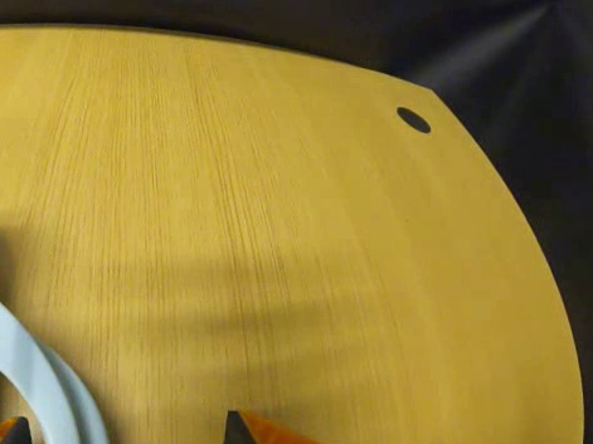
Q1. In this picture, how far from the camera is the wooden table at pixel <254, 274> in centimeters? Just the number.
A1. 30.8

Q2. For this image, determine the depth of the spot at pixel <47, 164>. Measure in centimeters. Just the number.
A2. 28.4

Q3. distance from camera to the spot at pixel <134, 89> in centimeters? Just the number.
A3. 38.6

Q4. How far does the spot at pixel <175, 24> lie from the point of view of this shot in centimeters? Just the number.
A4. 48.0

